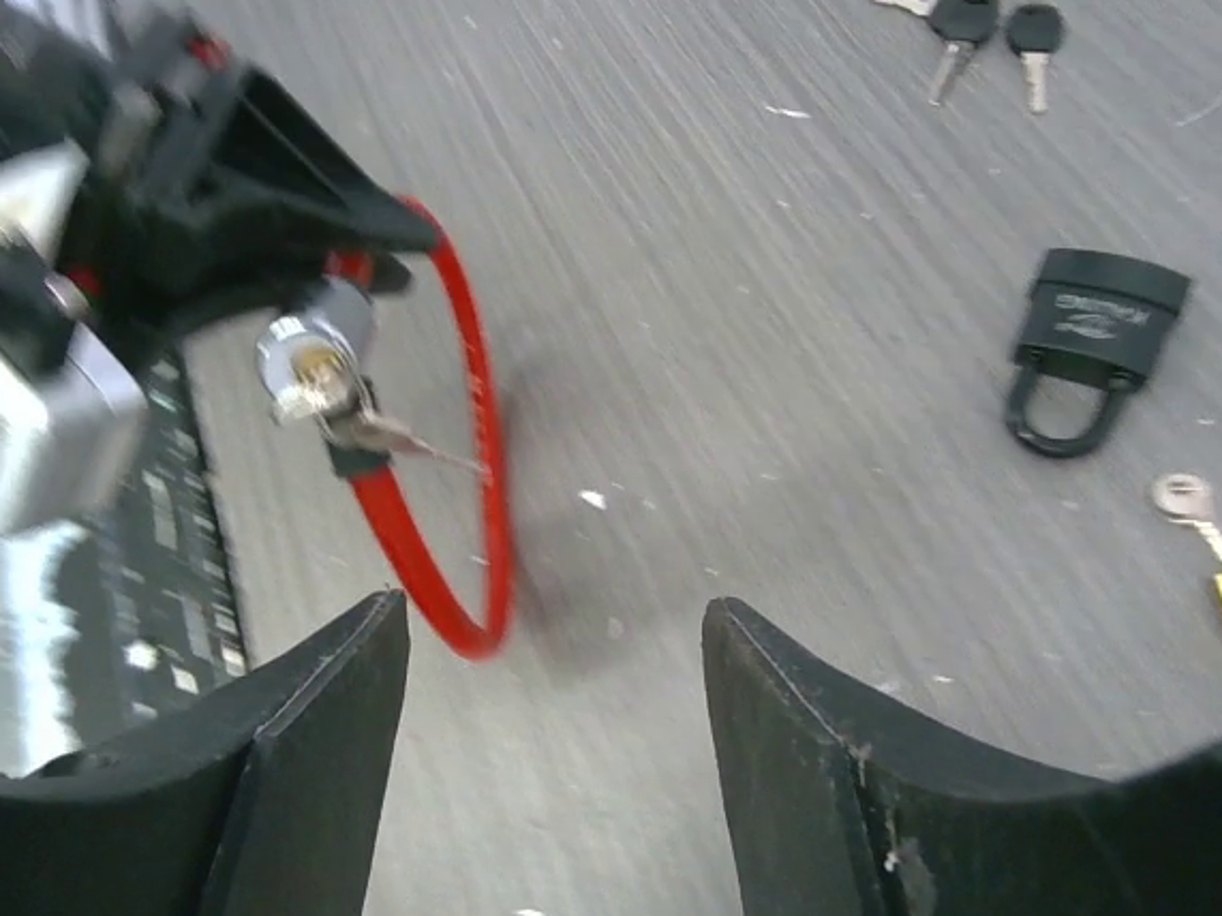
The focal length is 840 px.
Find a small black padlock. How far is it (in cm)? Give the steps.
Position in the image: (1103, 309)
Opposite edges: (1054, 456), (1121, 257)
Apparent size = √((1121 - 1054)² + (456 - 257)²) = 210 px
Real size ≈ 8.8 cm
Depth = focal length × real size / apparent size = 840 × 8.8 / 210 = 35.2 cm
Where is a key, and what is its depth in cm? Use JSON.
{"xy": [970, 31], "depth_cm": 42.9}
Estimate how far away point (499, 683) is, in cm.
38.7
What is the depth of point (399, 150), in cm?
52.5
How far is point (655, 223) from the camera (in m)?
0.453
